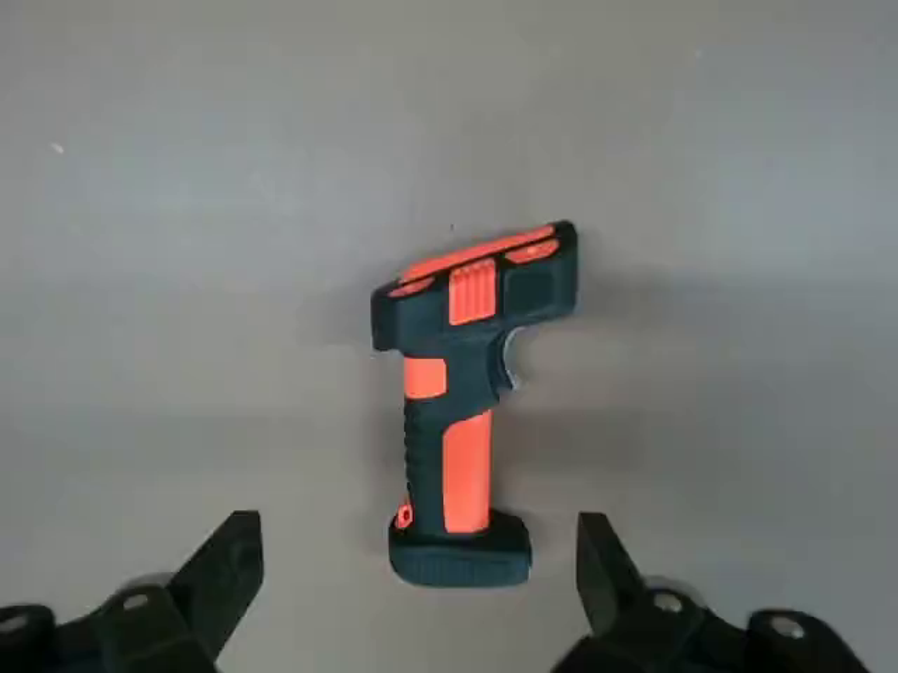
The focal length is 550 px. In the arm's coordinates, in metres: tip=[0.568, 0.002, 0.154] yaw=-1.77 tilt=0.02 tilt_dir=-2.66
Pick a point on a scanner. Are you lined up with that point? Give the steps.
Scanner: at (466, 470)
Going straight down, the gripper lands at: (434, 417)
Error right in the picture ≈ 0.015 m
Error up in the picture ≈ -0.029 m
Picture right, in the arm's axes = (cos(yaw), sin(yaw)) = (cos(-1.77), sin(-1.77)) = (-0.198, -0.980)
Picture up, in the arm's axes = (-sin(yaw), cos(yaw)) = (0.980, -0.198)
Move = error right · picture right + error up · picture up = 0.015 · (-0.198, -0.980) + (-0.029) · (0.980, -0.198) = (-0.031, -0.009) m
Goal = tip + move = (0.568, 0.002) + (-0.031, -0.009) = (0.537, -0.007) m
Distance to move = √((-0.031)² + (-0.009)²) = 0.032 m
Lined up (within 0.02 m)? 0.032 ≥ 0.02, so no
